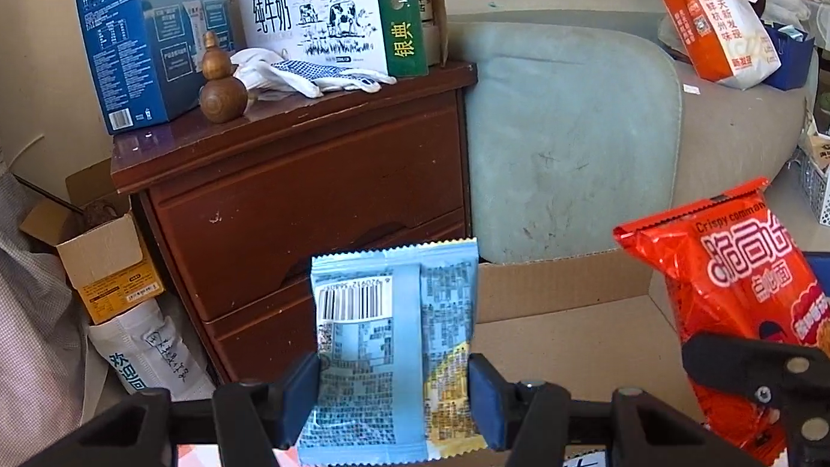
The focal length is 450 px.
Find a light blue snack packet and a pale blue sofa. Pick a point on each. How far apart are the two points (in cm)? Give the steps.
Light blue snack packet: at (393, 334), depth ≈ 15.4 cm
Pale blue sofa: at (573, 124), depth ≈ 48.4 cm
Gap across the image ≈ 28.1 cm
Depth gap = 48.4 − 15.4 = 33.0 cm
Distance = √(gap across the image² + depth gap²) = √(28.1² + 33.0²) = 43.3 cm
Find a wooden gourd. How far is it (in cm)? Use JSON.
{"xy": [222, 79], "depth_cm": 44.4}
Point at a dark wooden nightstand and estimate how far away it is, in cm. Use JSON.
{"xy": [303, 196], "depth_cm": 52.8}
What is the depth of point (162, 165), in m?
0.405
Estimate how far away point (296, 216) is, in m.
0.533
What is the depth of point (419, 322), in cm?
15.5
